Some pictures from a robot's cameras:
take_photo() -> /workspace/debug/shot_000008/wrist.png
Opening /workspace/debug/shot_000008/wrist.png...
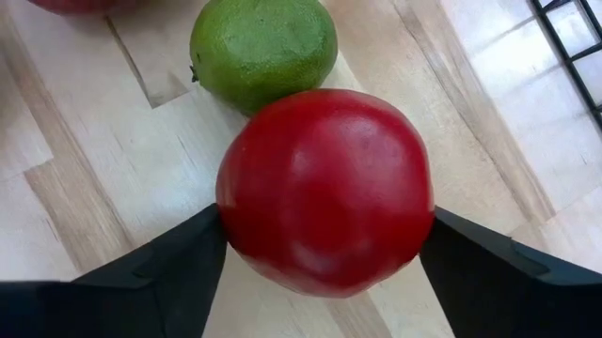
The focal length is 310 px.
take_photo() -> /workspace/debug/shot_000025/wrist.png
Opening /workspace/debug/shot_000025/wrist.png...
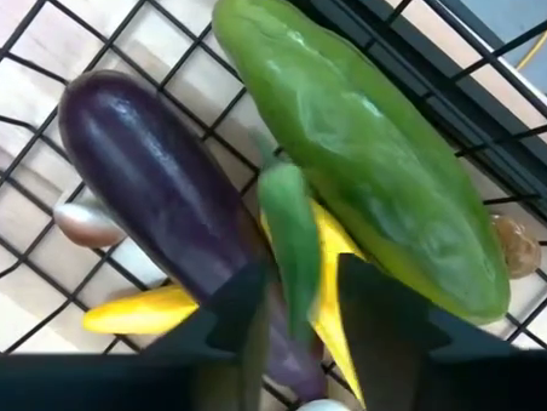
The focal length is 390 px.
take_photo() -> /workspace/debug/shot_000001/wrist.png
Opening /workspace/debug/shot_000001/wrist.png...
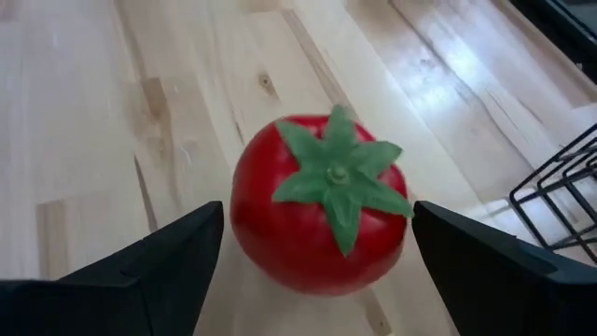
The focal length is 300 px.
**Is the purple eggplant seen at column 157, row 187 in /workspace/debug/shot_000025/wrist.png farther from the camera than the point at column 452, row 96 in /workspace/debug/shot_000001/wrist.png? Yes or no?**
no

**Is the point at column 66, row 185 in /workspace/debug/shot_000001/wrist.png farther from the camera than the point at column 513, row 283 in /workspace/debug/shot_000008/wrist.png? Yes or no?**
yes

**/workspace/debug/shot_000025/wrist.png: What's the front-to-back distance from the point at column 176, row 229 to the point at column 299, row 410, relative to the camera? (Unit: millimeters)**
23

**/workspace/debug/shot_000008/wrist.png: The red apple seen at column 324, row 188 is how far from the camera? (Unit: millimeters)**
77

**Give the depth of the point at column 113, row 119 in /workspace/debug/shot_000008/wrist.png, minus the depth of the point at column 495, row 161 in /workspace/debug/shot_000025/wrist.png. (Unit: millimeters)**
-35

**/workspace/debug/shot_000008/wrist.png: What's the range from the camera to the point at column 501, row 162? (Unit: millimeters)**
147

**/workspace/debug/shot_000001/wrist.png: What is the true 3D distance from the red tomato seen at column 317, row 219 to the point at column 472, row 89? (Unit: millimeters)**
200

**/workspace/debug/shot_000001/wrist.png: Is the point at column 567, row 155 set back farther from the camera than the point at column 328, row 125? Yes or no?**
yes

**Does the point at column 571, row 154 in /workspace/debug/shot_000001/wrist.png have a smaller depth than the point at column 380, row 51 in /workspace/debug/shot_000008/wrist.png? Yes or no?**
no

